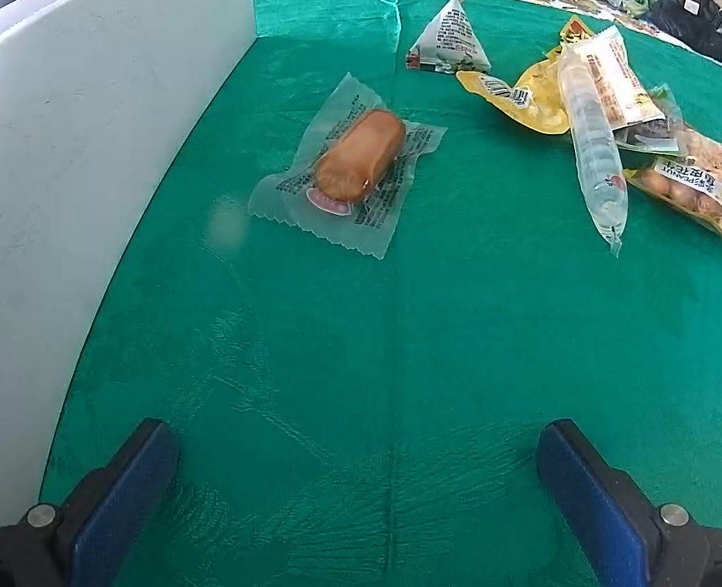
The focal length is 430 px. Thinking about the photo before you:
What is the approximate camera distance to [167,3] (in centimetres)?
15.6

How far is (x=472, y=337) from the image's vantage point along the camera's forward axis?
0.134 meters

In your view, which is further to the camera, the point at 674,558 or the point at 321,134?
the point at 321,134

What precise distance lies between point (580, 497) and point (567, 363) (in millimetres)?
54

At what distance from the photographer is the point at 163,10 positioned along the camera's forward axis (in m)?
0.154

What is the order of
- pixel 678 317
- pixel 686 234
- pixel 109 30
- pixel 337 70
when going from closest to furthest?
pixel 109 30 < pixel 678 317 < pixel 686 234 < pixel 337 70

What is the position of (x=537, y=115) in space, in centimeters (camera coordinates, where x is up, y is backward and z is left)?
(9.5, -20.0, -9.4)

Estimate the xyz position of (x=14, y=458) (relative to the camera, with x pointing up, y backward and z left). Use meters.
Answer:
(-0.048, -0.086, 0.100)

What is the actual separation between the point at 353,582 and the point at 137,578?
0.060 metres

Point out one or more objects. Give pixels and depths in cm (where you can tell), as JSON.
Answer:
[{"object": "white box wall", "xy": [5, 185], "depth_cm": 8.4}, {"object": "clear wrapper", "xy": [359, 155]}, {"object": "triangular white pack", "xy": [451, 32], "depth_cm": 24.3}, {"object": "yellow pouch", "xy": [529, 100], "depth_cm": 20.6}, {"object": "peanut bag", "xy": [702, 185], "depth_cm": 15.9}, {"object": "green cloth", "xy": [383, 344], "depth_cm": 13.2}]

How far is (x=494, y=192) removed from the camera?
0.179 metres

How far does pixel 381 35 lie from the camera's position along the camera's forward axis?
30.9 cm

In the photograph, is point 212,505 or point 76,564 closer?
point 76,564

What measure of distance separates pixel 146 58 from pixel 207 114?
74mm

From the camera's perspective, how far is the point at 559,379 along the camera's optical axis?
4.89 inches

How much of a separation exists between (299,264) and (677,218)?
0.631ft

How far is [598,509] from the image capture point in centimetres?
7.3

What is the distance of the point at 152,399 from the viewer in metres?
0.119
